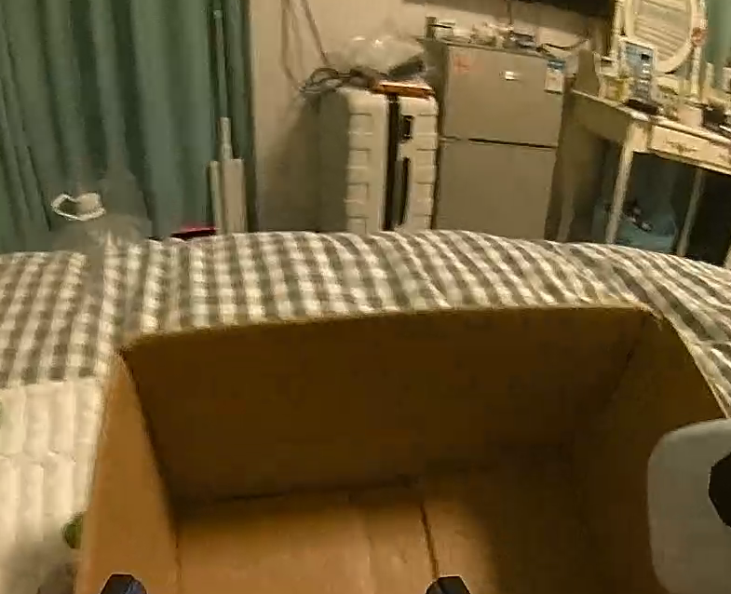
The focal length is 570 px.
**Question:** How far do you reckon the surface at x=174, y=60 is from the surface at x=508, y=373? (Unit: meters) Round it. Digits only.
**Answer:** 1.9

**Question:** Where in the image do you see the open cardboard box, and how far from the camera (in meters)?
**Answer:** x=381, y=382, 0.2 m

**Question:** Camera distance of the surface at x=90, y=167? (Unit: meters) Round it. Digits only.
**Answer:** 1.9

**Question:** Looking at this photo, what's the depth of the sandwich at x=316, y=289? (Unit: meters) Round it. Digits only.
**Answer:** not visible

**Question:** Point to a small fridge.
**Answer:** x=502, y=149

